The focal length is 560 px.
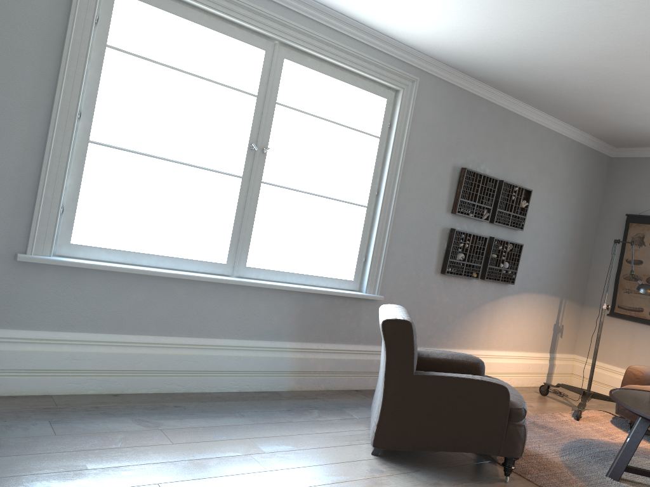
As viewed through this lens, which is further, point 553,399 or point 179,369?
point 553,399

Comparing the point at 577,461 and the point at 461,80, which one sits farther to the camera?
the point at 461,80

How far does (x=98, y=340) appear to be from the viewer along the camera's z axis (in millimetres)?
3319

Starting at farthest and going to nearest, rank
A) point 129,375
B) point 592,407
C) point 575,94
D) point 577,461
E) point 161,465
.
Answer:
point 592,407 → point 575,94 → point 577,461 → point 129,375 → point 161,465

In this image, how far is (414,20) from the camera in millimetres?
3870

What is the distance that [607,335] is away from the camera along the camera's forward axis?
6.17m

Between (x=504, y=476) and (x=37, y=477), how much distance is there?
2.42 m

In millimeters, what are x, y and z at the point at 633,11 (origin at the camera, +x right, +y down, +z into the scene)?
(1750, -1294, 3189)

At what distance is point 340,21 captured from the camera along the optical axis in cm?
404

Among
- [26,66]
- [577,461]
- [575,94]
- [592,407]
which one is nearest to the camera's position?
[26,66]

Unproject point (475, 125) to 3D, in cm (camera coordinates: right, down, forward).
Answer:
(135, -103, 504)

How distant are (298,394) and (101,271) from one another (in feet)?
5.45

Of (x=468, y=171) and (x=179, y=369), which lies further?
(x=468, y=171)

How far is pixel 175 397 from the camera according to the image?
354 centimetres

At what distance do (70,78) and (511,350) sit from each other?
185 inches

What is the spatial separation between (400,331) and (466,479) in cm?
87

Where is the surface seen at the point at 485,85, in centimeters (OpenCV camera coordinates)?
(141, -136, 494)

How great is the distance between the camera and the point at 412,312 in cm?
485

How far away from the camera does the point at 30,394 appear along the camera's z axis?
3.13 meters

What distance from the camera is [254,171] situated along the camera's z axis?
151 inches

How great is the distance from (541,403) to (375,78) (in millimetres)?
3337

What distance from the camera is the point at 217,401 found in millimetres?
3600

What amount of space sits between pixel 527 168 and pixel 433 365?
271cm
